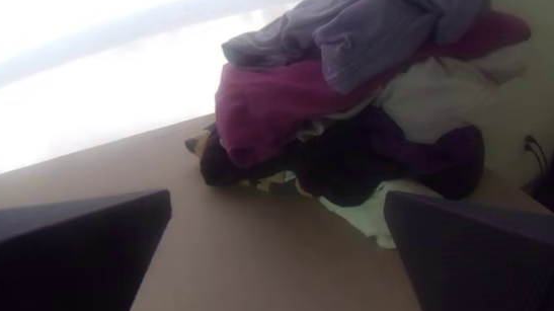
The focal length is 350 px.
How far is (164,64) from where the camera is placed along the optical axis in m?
0.710

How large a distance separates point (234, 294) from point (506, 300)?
0.699 ft

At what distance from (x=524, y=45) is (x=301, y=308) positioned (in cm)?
27.7

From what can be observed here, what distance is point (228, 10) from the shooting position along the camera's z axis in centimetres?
68.0

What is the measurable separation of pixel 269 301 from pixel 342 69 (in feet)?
0.553

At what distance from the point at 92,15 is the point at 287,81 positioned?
1.913 feet

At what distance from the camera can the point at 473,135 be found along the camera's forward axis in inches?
9.22

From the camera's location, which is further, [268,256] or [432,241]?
[268,256]

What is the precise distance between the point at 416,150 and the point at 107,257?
22.5 cm

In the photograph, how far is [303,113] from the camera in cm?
25.1

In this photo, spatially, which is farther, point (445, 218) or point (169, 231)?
point (169, 231)

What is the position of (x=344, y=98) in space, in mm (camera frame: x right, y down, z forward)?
(49, -40, 245)

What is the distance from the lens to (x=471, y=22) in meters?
0.209

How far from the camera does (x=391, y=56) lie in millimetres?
219

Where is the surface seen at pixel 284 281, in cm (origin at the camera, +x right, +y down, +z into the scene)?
(0.5, 9.2, 24.2)

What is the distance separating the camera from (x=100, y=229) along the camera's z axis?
7.1 cm

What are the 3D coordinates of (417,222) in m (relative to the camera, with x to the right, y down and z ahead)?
(0.038, 0.019, 0.089)

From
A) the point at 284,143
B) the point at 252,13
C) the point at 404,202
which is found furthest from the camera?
the point at 252,13

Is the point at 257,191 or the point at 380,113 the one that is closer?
the point at 380,113

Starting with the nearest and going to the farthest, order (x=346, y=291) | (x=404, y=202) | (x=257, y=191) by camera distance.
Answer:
1. (x=404, y=202)
2. (x=346, y=291)
3. (x=257, y=191)

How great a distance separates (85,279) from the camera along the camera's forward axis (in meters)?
0.065

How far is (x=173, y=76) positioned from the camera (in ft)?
2.380

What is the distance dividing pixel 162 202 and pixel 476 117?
22.1 cm
